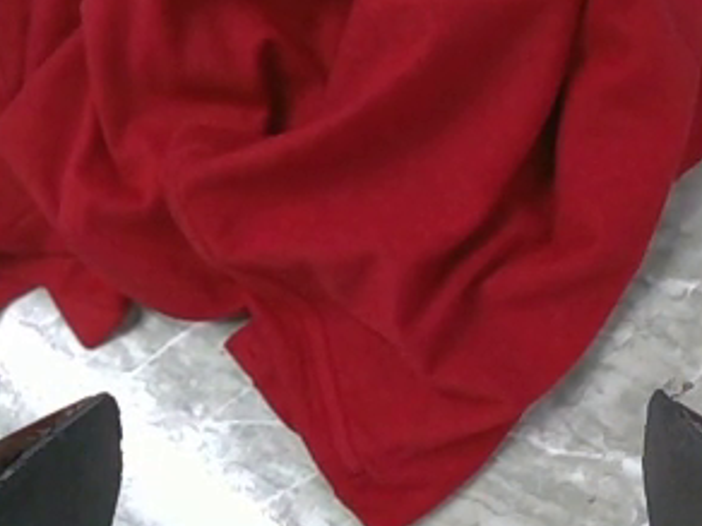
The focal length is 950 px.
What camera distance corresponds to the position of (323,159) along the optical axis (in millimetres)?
313

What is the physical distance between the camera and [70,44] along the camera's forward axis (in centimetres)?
37.3

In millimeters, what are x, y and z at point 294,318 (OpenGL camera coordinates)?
(-21, -21, -353)

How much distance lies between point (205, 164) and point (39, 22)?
118 mm

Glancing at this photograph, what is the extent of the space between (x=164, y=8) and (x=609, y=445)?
0.716 ft

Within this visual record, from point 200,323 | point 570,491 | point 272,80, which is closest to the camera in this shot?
point 570,491

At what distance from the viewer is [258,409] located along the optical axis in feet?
1.21

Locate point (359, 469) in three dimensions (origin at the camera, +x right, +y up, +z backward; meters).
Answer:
(0.003, -0.074, -0.335)

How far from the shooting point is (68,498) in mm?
129

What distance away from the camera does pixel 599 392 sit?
1.095 ft

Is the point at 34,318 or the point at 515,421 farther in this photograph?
the point at 34,318

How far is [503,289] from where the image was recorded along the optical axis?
31.9cm

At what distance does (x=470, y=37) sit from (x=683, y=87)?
0.07m

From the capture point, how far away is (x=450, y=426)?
32.5 cm

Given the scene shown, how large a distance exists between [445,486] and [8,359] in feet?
0.63

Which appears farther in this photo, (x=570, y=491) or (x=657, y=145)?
(x=570, y=491)

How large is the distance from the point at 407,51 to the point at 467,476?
150 mm

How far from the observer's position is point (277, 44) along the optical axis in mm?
348

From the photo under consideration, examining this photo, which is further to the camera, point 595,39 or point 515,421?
point 515,421

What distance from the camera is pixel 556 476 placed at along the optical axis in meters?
0.33

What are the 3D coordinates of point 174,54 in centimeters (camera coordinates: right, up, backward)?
(-6.2, 7.4, -34.4)

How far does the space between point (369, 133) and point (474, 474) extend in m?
0.13

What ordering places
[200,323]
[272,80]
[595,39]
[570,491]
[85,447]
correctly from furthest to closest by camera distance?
[200,323] > [272,80] > [570,491] > [595,39] > [85,447]
